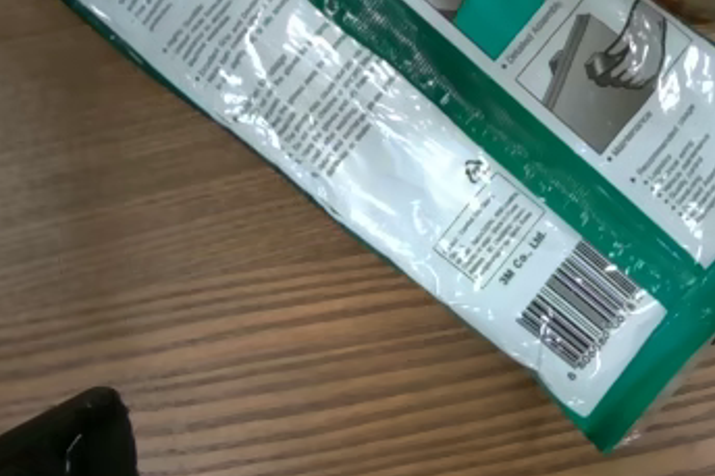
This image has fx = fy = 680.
The distance from the camera to the green packet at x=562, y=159 is 22.4 centimetres.
The green packet lies to the gripper's right.
To line the gripper up with the barcode, it needs to move 4.4 centimetres right.
Ignoring sideways offset, the barcode is ahead of the fingertips along the gripper's pointing direction by 11.9 centimetres.
